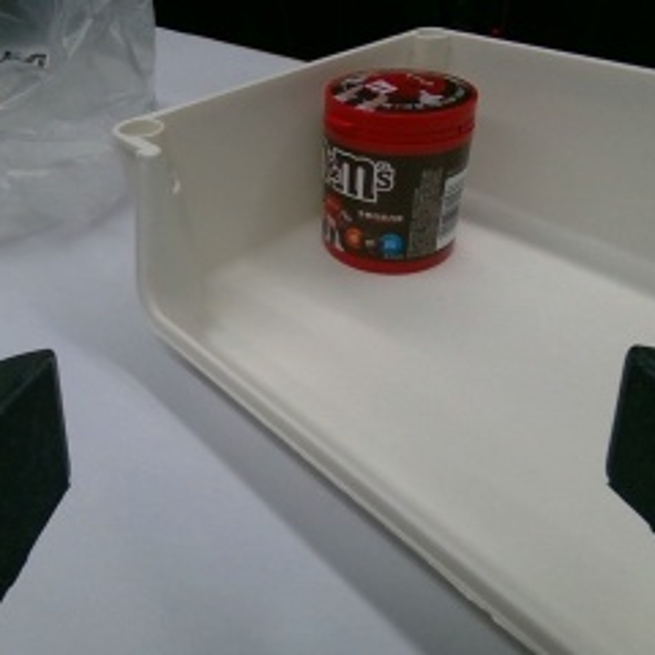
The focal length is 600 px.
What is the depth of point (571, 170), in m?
0.286
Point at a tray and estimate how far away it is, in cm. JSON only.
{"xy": [156, 135], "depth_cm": 21.9}
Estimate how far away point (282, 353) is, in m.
0.241
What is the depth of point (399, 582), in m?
0.166
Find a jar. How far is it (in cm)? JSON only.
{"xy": [399, 170], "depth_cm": 24.8}
